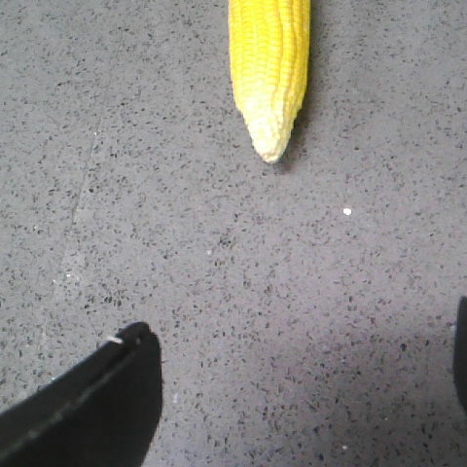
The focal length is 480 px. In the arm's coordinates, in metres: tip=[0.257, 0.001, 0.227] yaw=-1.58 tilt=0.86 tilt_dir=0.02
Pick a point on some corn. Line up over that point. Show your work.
Corn: pixel (269, 29)
Where the gripper would land: (324, 414)
Error right in the picture ≈ -0.022 m
Error up in the picture ≈ 0.191 m
Picture right, in the arm's axes = (cos(yaw), sin(yaw)) = (cos(-1.58), sin(-1.58)) = (-0.009, -1.000)
Picture up, in the arm's axes = (-sin(yaw), cos(yaw)) = (1.000, -0.009)
Move = error right × picture right + error up × picture up = -0.022 × (-0.009, -1.000) + 0.191 × (1.000, -0.009) = (0.191, 0.020) m
Target = tip + move = (0.257, 0.001) + (0.191, 0.020) = (0.448, 0.021) m
Length of the move = √(0.191² + 0.020²) = 0.192 m
Lined up before moving (within 0.02 m)? 0.192 ≥ 0.02, so no
